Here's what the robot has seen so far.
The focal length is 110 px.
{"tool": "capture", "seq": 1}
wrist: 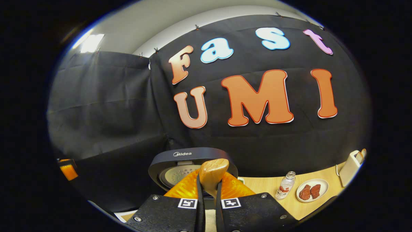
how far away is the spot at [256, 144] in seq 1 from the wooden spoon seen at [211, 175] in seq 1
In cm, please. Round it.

~53 cm

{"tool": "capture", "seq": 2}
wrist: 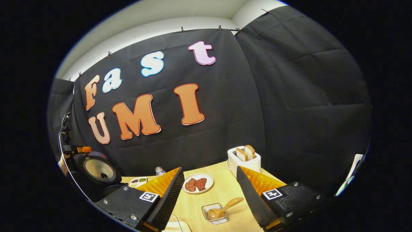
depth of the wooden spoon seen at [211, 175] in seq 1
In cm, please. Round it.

Estimated at 9 cm.

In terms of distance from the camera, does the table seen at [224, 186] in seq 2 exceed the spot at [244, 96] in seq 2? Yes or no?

No.

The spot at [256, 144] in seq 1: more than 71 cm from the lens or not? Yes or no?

No.

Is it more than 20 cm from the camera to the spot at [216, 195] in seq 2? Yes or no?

Yes.

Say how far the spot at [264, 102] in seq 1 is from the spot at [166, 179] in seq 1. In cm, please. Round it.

They're about 53 cm apart.

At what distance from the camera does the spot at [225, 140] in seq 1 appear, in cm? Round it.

That's 63 cm.

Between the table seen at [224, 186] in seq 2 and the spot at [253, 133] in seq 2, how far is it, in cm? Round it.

Just about 53 cm.

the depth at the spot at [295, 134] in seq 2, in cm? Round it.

About 54 cm from the camera.

